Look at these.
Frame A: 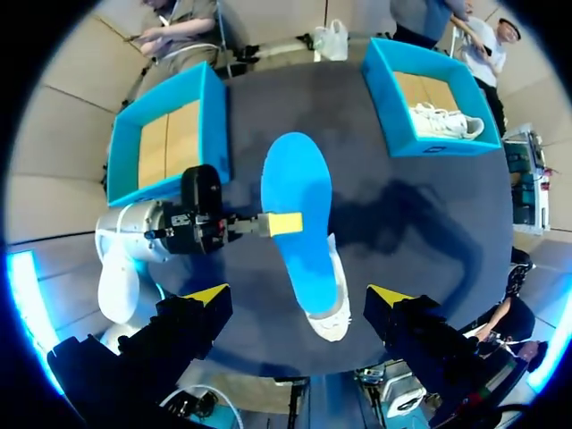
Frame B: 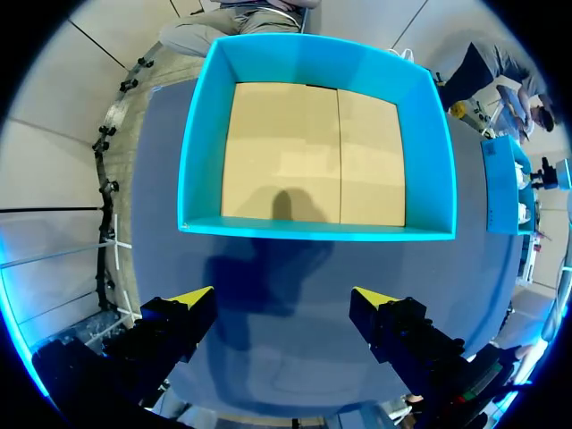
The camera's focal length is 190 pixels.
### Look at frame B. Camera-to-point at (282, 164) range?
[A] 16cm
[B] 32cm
[B]

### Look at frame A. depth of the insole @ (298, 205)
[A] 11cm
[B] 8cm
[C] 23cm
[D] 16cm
[C]

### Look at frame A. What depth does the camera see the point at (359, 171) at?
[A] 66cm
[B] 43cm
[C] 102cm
[B]

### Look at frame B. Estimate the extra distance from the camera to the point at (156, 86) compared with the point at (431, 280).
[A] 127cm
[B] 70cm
[B]

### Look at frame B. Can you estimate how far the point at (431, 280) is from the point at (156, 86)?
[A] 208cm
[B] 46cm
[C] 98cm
[A]

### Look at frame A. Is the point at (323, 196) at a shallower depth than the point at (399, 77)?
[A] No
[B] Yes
[B]

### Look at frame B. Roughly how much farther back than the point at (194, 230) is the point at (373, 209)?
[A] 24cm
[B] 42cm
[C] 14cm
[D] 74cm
[C]

